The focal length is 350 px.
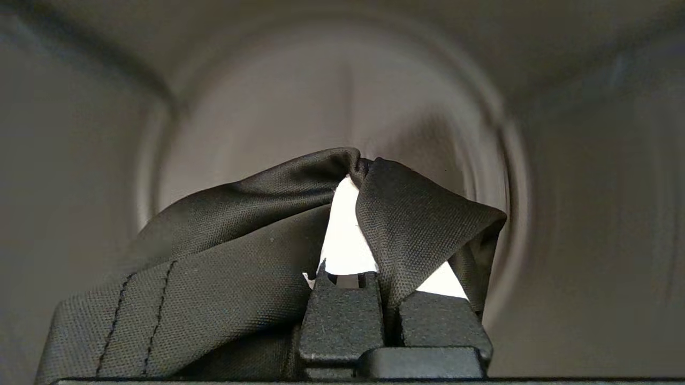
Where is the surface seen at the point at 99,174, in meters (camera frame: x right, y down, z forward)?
(-0.397, -0.030, 0.562)

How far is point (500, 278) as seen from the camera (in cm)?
55.4

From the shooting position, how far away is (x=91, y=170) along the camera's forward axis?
1.813 feet

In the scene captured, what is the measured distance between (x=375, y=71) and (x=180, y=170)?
14.34 inches

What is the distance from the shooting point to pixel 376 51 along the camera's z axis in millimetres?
520

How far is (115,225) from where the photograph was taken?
0.580 m

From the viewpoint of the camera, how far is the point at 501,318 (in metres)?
0.545

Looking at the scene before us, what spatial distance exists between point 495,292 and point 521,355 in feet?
0.310

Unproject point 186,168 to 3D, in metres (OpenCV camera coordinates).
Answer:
(-0.269, -0.042, 0.594)

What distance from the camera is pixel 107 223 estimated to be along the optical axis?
575mm

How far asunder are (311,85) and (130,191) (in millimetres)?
355

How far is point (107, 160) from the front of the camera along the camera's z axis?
56.6 cm

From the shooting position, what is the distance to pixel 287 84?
22.04 inches

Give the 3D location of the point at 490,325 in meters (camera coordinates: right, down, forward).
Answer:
(0.231, 0.210, 0.549)

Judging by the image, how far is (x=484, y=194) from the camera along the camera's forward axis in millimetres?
549

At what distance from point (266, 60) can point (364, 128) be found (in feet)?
0.635
